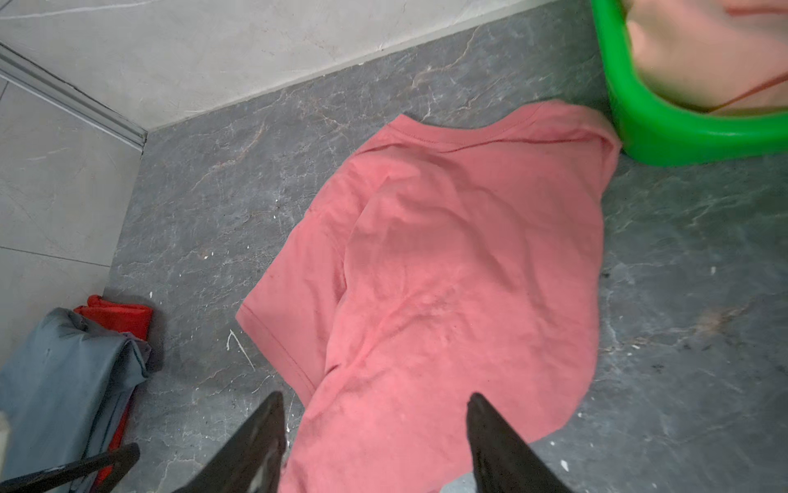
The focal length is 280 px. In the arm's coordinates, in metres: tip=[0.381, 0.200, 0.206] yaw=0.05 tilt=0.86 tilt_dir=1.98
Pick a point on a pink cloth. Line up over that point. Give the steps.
Pink cloth: pixel (422, 296)
Spot straight below the gripper: (445, 368)
Offset right in the image ≈ -0.017 m
Offset up in the image ≈ 0.057 m
Image right, in the arm's axes = (cos(yaw), sin(yaw)) = (cos(0.05), sin(0.05)) = (0.999, 0.050)
Image up, in the arm's axes = (-sin(yaw), cos(yaw)) = (-0.050, 0.999)
Move = offset right * image right + offset up * image up = -0.017 * (0.999, 0.050) + 0.057 * (-0.050, 0.999) = (-0.020, 0.056) m
Target = tip + move = (0.381, 0.200) + (-0.020, 0.056) = (0.361, 0.256) m
Distance to move = sqrt((-0.020)^2 + 0.056^2) = 0.059 m
Lined up to begin with (within 0.02 m)? 0.059 >= 0.02, so no
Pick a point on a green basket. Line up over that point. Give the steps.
Green basket: pixel (669, 136)
Spot straight below the gripper: (445, 368)
Offset right in the image ≈ 0.155 m
Offset up in the image ≈ 0.131 m
Image right, in the arm's axes = (cos(yaw), sin(yaw)) = (cos(0.05), sin(0.05)) = (0.999, 0.050)
Image up, in the arm's axes = (-sin(yaw), cos(yaw)) = (-0.050, 0.999)
Move = offset right * image right + offset up * image up = 0.155 * (0.999, 0.050) + 0.131 * (-0.050, 0.999) = (0.148, 0.139) m
Target = tip + move = (0.381, 0.200) + (0.148, 0.139) = (0.529, 0.339) m
Distance to move = sqrt(0.148^2 + 0.139^2) = 0.203 m
Lined up to begin with (within 0.02 m)? 0.203 >= 0.02, so no
